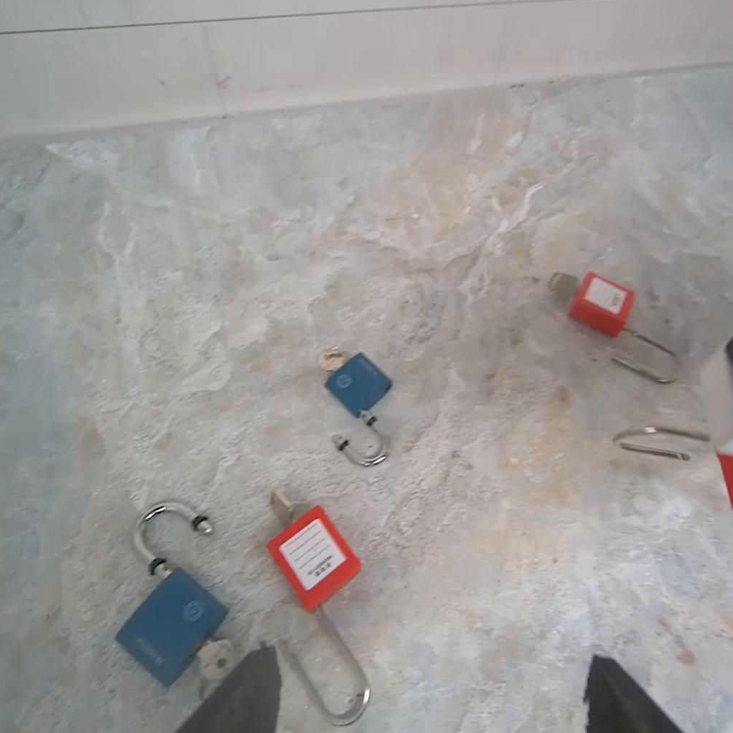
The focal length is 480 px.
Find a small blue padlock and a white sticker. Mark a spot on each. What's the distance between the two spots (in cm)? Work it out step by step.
Small blue padlock: pixel (181, 613), depth ≈ 27.2 cm
White sticker: pixel (311, 553), depth ≈ 29.1 cm
Gap across the image ≈ 7.3 cm
Depth gap = 29.1 - 27.2 = 1.9 cm
Total distance = √(gap across the image² + depth gap²) = √(7.3² + 1.9²) = 7.5 cm
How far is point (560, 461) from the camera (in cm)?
36.1
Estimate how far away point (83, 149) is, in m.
0.47
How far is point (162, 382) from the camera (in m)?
0.36
